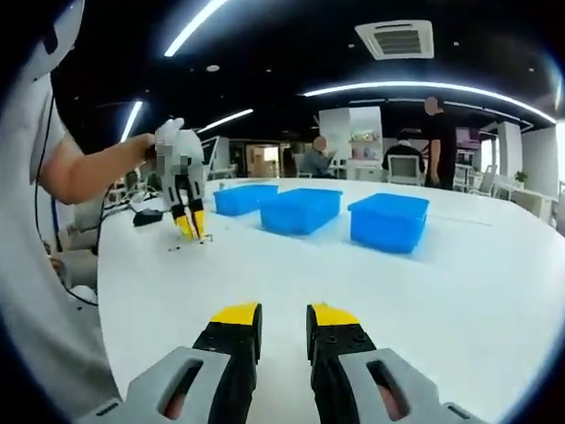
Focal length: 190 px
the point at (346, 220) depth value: 396 mm.
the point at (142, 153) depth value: 273 mm.
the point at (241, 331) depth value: 70 mm.
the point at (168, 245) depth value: 301 mm.
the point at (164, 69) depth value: 2061 mm.
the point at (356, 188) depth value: 815 mm.
